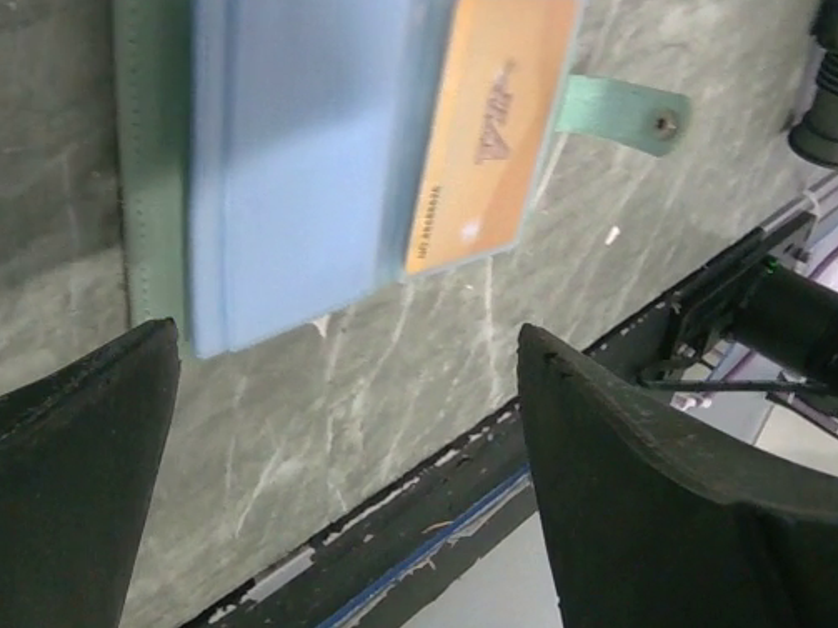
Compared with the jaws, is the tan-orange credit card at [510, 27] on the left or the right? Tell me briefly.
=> The tan-orange credit card? right.
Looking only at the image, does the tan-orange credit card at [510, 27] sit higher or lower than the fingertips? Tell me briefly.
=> In the image, the tan-orange credit card at [510, 27] appears higher than the fingertips.
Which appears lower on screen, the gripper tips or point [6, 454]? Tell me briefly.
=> In the image, point [6, 454] appears lower than the gripper tips.
